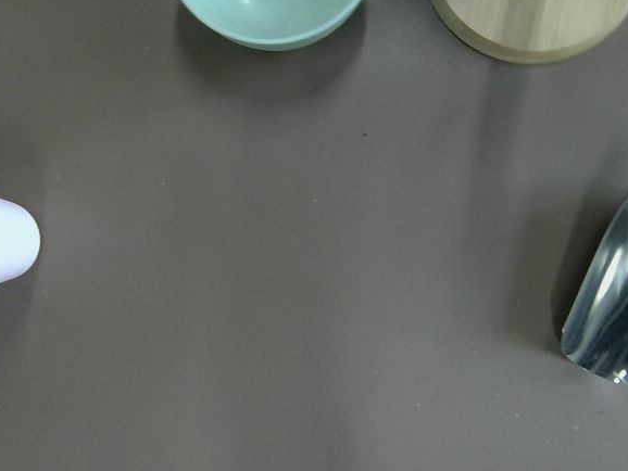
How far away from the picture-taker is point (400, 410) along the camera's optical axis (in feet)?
1.139

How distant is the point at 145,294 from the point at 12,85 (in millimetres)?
185

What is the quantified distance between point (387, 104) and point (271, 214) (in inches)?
4.42

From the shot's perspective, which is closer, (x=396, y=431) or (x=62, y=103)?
(x=396, y=431)

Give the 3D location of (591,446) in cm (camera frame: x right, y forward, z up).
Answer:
(18.8, 33.7, -14.3)

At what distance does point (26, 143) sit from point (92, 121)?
2.09 inches

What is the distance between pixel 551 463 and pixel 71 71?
439 millimetres

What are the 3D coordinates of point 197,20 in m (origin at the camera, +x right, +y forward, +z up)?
(-0.084, 0.363, 0.155)

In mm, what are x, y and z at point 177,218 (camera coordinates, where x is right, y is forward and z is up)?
(-98, 362, 12)

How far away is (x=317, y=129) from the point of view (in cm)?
35.5

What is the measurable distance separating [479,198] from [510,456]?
178mm

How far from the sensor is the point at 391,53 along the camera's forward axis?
0.352m

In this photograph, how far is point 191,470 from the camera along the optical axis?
1.174 ft

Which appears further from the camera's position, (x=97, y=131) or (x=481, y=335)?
(x=97, y=131)

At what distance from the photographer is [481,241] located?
1.132 ft

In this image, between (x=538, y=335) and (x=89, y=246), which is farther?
(x=89, y=246)

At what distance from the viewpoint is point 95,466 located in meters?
0.363

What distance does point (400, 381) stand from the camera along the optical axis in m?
0.348

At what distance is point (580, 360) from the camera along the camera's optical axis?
32.8 centimetres

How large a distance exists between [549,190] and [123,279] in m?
0.306

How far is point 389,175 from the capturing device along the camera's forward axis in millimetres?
351
